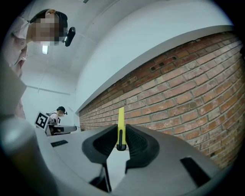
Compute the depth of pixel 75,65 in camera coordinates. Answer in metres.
1.709 m
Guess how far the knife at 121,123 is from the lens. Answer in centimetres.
11.4 cm
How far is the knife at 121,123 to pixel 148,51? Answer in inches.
17.1 in
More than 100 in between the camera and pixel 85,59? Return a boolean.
false
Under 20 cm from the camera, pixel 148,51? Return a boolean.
false
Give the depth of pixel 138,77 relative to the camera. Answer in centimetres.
47.4 cm
